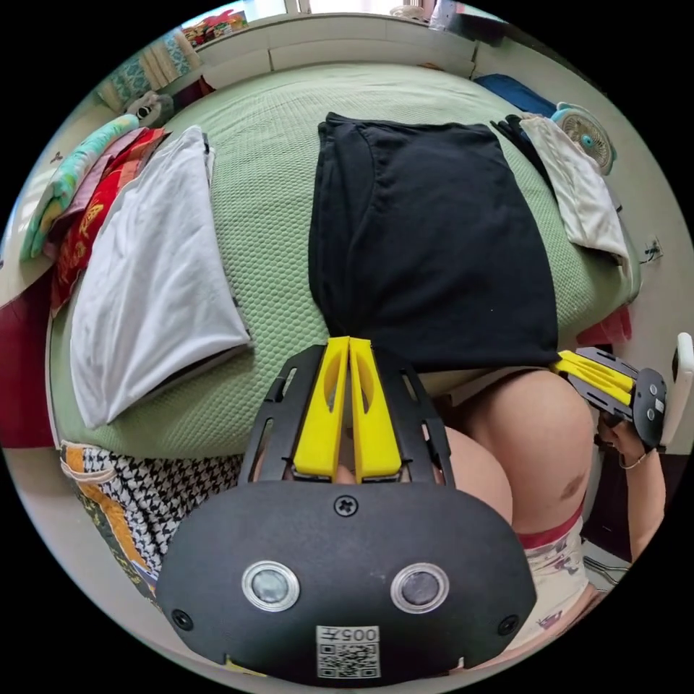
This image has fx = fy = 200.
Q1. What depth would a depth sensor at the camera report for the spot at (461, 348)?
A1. Approximately 21.1 centimetres

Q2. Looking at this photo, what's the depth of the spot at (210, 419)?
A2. Approximately 21.5 centimetres

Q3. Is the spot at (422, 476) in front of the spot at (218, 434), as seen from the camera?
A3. Yes

